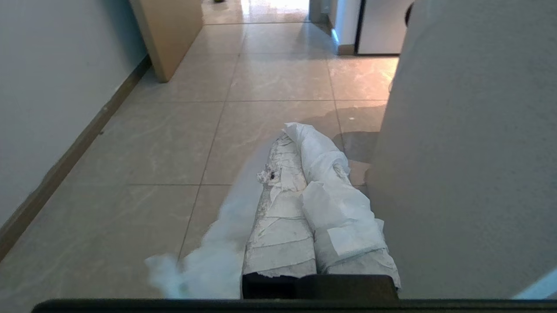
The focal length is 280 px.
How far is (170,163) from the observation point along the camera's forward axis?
4.076ft

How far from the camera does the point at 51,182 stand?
3.710 ft

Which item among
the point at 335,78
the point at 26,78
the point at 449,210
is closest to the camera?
the point at 449,210

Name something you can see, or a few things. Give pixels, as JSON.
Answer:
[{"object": "trash bag", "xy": [216, 248]}]

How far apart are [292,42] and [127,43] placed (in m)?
1.117

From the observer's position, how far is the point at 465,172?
0.473 m

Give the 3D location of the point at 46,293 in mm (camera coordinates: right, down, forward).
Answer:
(-702, 414, 846)

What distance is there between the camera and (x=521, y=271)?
0.357 metres

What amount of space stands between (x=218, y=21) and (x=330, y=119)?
67.47 inches

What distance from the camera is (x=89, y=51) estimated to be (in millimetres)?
1356

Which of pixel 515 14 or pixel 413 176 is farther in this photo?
pixel 413 176

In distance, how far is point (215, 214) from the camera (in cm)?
103.8

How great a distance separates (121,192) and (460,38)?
119.4cm

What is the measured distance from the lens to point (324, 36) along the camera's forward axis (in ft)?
7.201

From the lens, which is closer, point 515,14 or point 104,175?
point 515,14

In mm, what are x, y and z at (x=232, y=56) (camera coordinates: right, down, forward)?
(-324, -709, 2000)

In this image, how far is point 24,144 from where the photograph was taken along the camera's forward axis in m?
1.022

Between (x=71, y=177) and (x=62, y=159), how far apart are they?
8.4 cm
